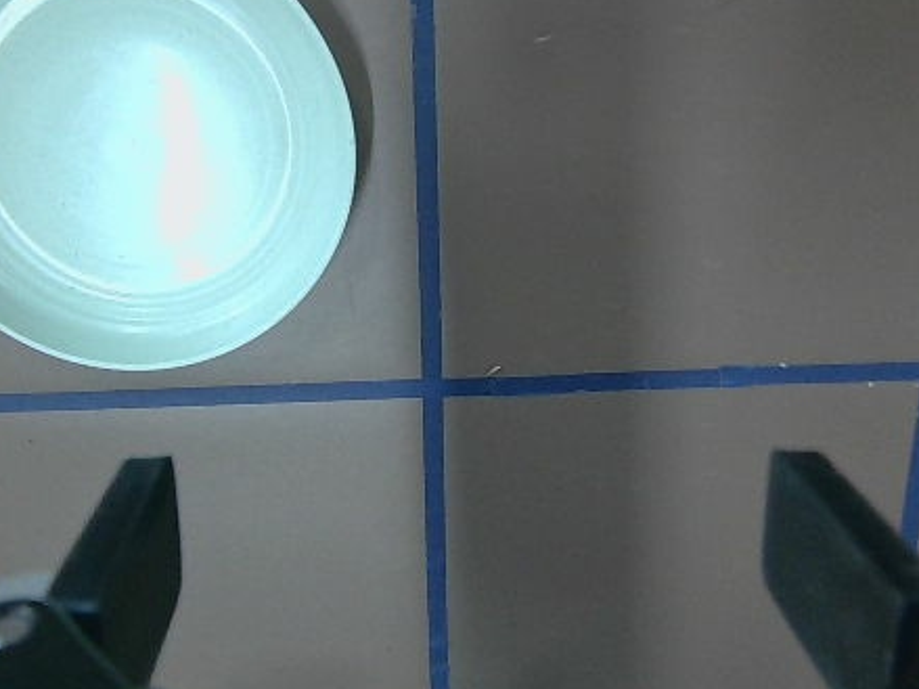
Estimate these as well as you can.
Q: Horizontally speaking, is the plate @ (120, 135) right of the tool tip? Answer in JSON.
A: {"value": false}
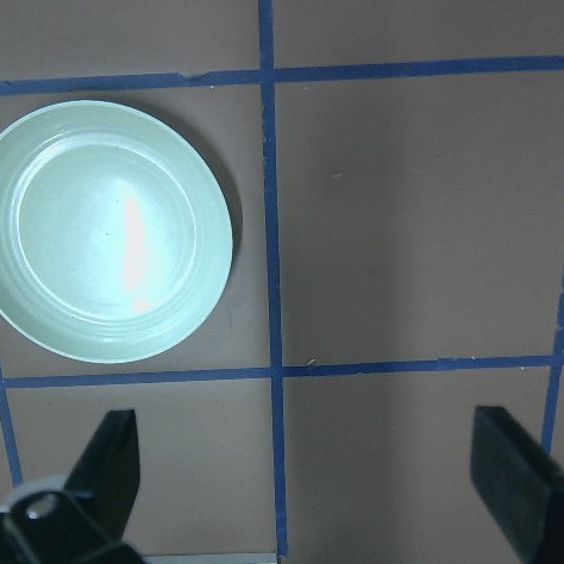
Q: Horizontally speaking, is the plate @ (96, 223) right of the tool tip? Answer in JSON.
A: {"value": false}
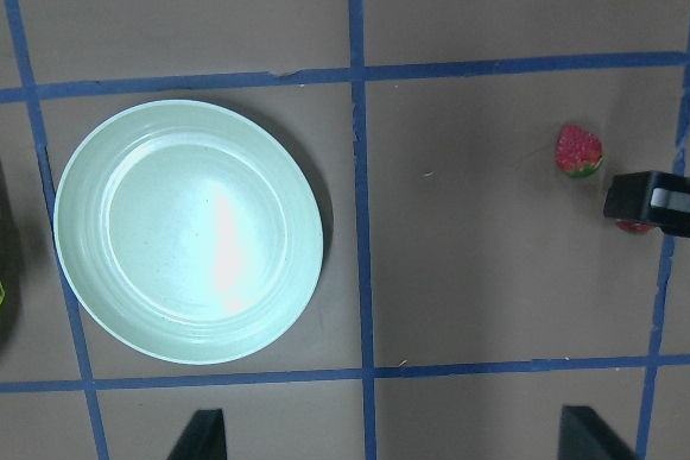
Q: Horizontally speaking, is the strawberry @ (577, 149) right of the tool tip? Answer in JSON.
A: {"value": true}
